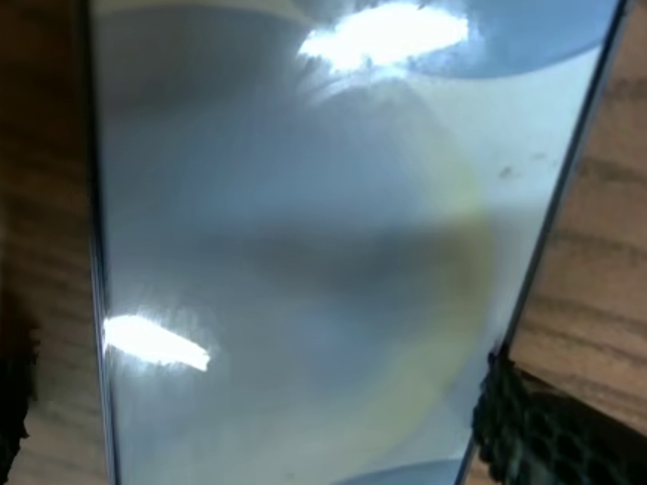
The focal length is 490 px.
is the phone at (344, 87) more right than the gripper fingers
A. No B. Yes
B
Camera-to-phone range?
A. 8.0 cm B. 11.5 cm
A
